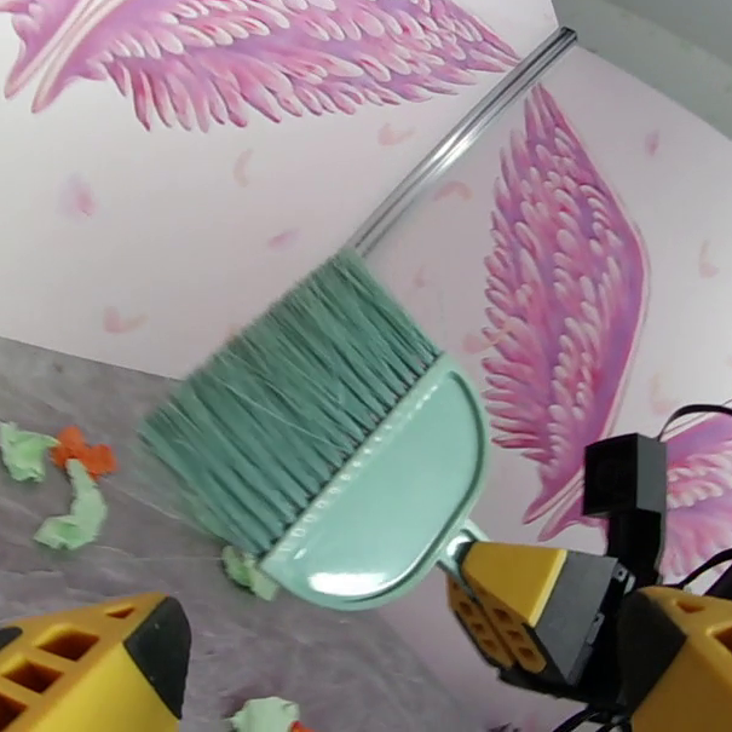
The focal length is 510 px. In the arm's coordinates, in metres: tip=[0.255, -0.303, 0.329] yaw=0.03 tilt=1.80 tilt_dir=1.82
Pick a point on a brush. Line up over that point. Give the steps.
Brush: at (336, 479)
Where the gripper would land: below the image
Error right in the image: about -0.018 m
Error up in the image: about 0.088 m
Image right, in the arm's axes = (cos(yaw), sin(yaw)) = (cos(0.03), sin(0.03)) = (1.000, 0.030)
Image up, in the arm's axes = (-sin(yaw), cos(yaw)) = (-0.030, 1.000)
Move = error right * image right + error up * image up = -0.018 * (1.000, 0.030) + 0.088 * (-0.030, 1.000) = (-0.021, 0.087) m
Goal = tip + move = (0.255, -0.303) + (-0.021, 0.087) = (0.234, -0.216) m
Length of the move = sqrt((-0.021)^2 + 0.087^2) = 0.089 m
Lined up already (within 0.02 m)? 0.089 >= 0.02, so no
